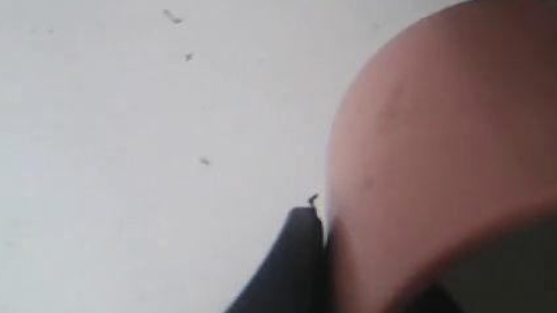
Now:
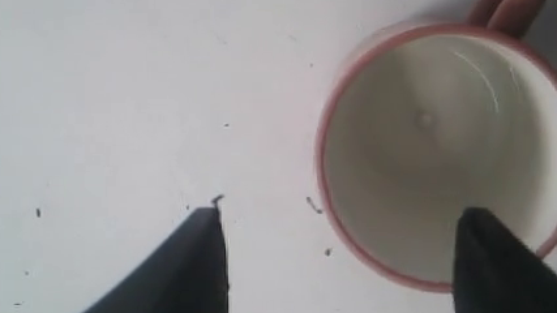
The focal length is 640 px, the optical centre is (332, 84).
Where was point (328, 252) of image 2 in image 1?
[188, 57]
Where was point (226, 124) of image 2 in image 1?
out of view
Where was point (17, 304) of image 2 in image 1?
out of view
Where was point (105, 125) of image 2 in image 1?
out of view
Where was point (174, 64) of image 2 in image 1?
out of view
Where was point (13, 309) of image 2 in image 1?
out of view
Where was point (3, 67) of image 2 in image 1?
out of view
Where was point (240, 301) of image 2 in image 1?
[111, 111]
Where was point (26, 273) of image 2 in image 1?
out of view
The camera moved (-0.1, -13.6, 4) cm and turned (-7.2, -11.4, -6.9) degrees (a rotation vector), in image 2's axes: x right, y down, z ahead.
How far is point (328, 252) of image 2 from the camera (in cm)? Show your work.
In image 1: (188, 57)
Lens distortion: small
Without the rotation = (188, 57) rotated by (7.2, 11.4, 6.9) degrees = (325, -32)
Disparity in y = -32 - 252 = -284 px
Pixels from centre = -32 - 84 = -116 px
Depth = (focal length * move down - pixels from centre * move ahead) / disparity = (640 * (-13.6) - (-116) * 4) / (-284) = (-8704 - (-464)) / (-284) = -8240 / (-284) = 29.0 cm
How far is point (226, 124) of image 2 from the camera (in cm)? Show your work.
In image 1: out of view, so can't triangulate
Estimated depth ~ 28.8 cm
